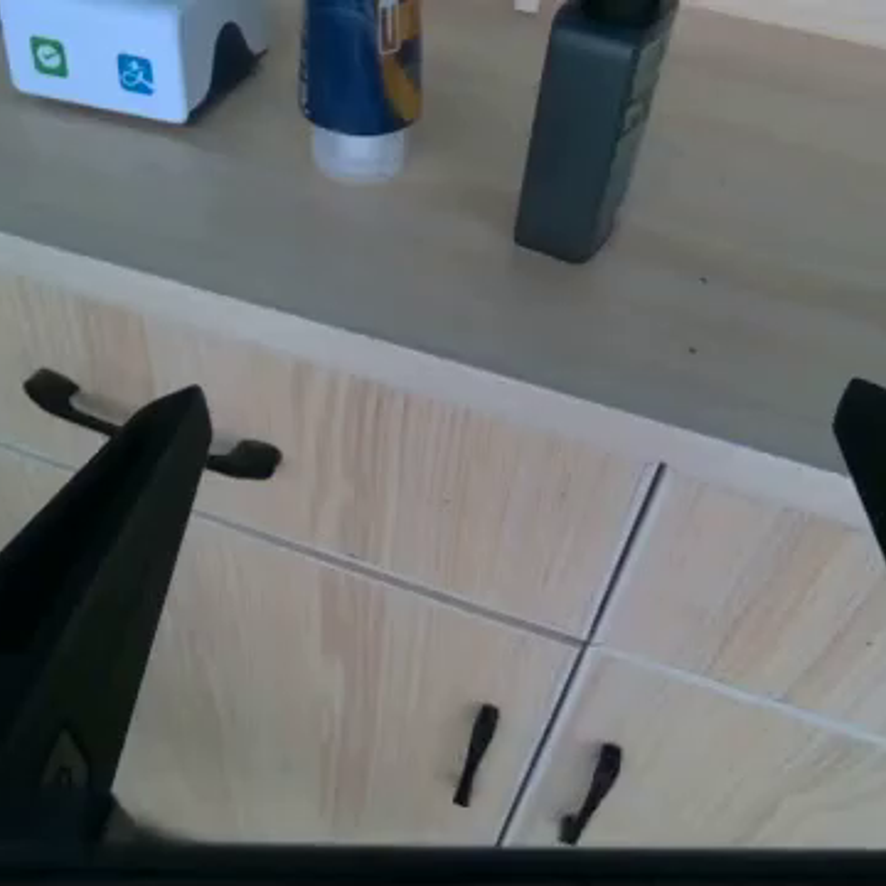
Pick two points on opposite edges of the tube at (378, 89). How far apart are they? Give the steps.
Physical size ≈ 5.4 cm
Endpoints: (301, 89), (422, 89)
Size in the image = 422 − 301 = 121 px
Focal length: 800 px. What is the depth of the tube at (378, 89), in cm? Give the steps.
Depth = focal length × physical size ÷ size in the image = 800 × 5.4 ÷ 121 = 35.7 cm
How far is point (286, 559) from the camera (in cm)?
43.8
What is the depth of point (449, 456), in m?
0.340
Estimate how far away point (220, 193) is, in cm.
37.1
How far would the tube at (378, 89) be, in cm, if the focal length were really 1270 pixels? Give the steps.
Depth = focal length × physical size ÷ size in the image = 1270 × 5.4 ÷ 121 = 56.7 cm
